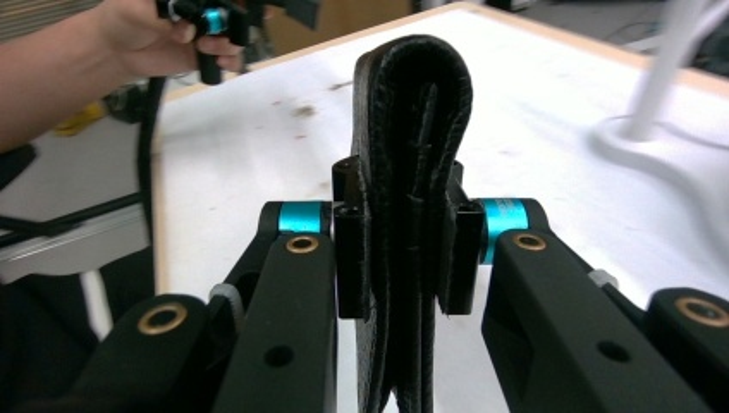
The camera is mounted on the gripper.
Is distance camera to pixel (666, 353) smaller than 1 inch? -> no
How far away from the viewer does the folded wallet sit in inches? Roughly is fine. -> 3 inches
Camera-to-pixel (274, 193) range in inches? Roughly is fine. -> 13 inches
